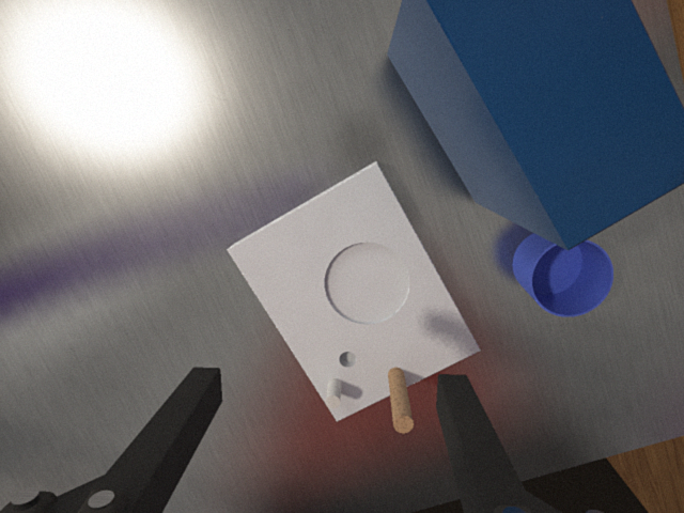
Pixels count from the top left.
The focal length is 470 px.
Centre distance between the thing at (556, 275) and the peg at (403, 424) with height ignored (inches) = 4.7
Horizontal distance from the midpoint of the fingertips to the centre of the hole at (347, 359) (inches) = 2.3
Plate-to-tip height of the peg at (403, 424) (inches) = 2.2
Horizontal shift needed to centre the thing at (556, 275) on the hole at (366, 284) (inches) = 4.5
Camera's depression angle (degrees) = 76
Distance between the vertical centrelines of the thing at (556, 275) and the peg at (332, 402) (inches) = 6.1
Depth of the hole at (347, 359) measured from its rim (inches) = 0.3
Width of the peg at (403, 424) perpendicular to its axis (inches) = 0.4
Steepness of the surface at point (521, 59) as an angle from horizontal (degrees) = 0
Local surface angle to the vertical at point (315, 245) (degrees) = 90
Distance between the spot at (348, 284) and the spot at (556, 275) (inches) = 5.2
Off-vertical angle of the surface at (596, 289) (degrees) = 2
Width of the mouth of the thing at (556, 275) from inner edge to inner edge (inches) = 1.7
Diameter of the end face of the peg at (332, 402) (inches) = 0.4
